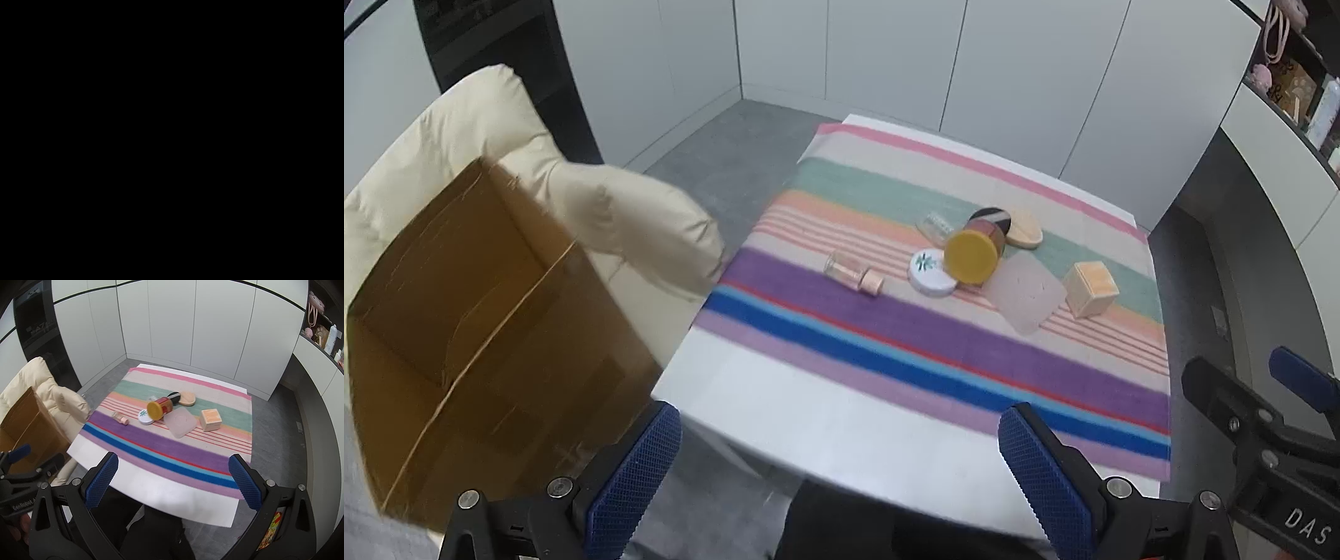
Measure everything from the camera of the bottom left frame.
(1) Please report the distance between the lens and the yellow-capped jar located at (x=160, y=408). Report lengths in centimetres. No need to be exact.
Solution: around 37 cm
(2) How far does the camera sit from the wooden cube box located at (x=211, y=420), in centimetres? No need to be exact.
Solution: around 37 cm
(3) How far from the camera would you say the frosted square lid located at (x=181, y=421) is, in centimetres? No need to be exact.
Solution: around 40 cm
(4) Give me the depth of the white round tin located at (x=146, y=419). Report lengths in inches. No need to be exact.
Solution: around 16 in
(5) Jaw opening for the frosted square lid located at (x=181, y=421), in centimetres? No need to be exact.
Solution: around 8 cm
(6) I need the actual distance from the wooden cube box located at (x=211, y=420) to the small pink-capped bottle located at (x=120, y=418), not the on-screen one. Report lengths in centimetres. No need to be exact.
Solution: around 28 cm
